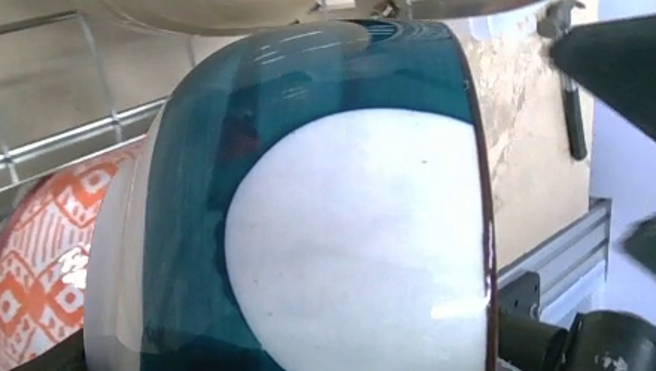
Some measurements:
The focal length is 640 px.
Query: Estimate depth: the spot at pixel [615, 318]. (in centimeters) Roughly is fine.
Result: approx. 45 centimeters
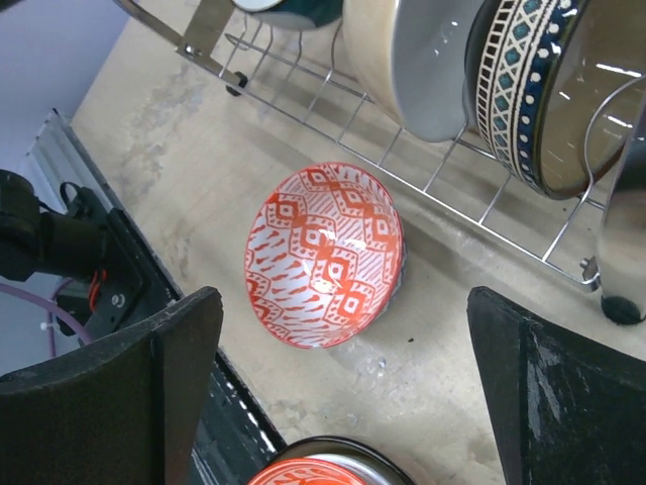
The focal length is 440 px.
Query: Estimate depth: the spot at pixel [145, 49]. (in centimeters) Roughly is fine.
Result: approx. 57 centimeters
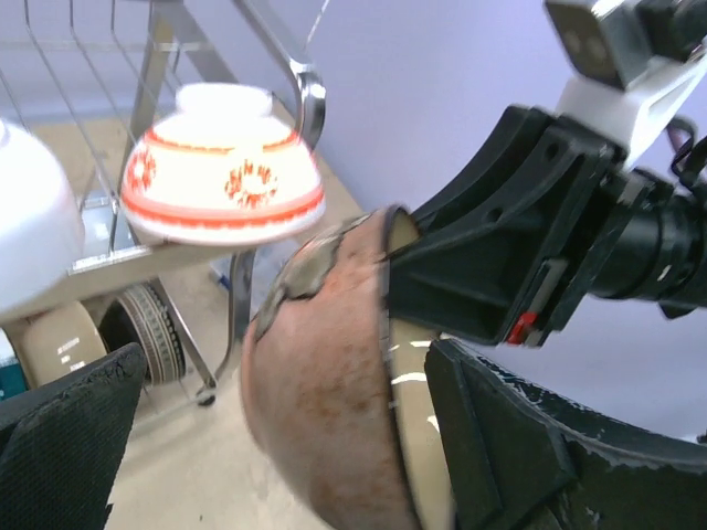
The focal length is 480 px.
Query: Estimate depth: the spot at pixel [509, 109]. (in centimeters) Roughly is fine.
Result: approx. 23 centimeters
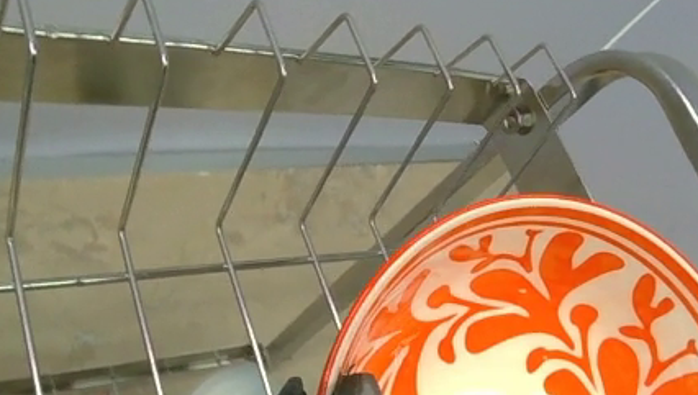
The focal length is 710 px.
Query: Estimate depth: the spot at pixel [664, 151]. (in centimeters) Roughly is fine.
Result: approx. 76 centimeters
